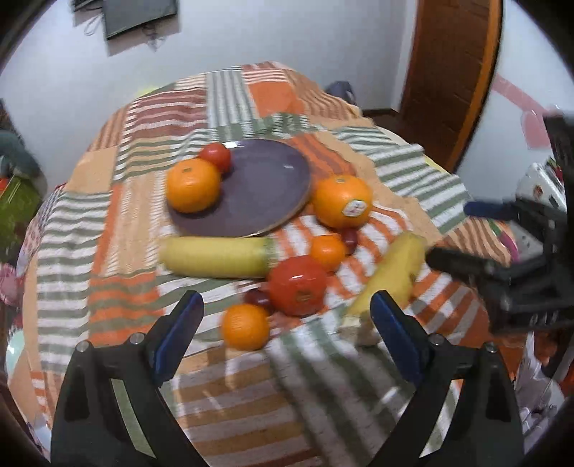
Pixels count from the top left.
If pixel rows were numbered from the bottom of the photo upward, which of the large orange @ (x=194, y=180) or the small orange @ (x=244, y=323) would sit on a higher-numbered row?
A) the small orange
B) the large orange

B

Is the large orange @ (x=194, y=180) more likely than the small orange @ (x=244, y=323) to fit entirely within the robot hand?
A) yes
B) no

B

